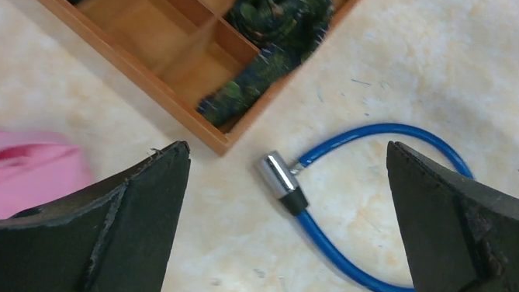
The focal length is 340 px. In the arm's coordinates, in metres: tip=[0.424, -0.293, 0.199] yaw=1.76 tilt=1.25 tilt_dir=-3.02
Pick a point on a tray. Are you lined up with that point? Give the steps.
Tray: at (148, 21)
Where the gripper would land, going straight down: (250, 198)
Offset right in the picture ≈ -0.113 m
Offset up in the picture ≈ 0.170 m
Picture right, in the arm's axes = (cos(yaw), sin(yaw)) = (cos(1.76), sin(1.76)) = (-0.188, 0.982)
Picture up, in the arm's axes = (-sin(yaw), cos(yaw)) = (-0.982, -0.188)
Move = offset right × picture right + offset up × picture up = -0.113 × (-0.188, 0.982) + 0.170 × (-0.982, -0.188) = (-0.146, -0.143) m
Goal = tip + move = (0.424, -0.293) + (-0.146, -0.143) = (0.278, -0.436) m
Distance to move = √((-0.146)² + (-0.143)²) = 0.204 m
Lined up (within 0.02 m)? 0.204 ≥ 0.02, so no
